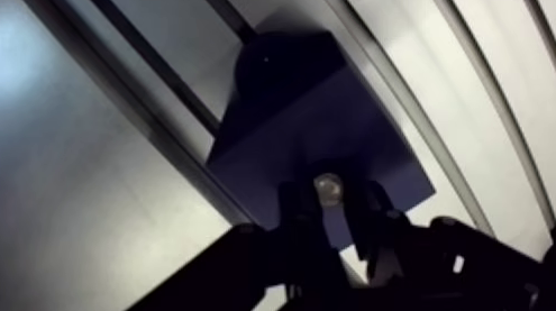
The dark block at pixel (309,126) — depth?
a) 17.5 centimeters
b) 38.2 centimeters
a) 17.5 centimeters
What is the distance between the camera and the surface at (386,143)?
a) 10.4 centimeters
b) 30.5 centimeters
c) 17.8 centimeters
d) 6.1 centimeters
c) 17.8 centimeters
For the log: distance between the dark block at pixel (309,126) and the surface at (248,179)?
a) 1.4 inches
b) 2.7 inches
a) 1.4 inches
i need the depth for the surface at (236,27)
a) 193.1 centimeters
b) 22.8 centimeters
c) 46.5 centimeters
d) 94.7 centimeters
b) 22.8 centimeters
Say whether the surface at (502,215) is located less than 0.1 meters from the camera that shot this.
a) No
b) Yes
a) No
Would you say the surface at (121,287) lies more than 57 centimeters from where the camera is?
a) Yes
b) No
b) No
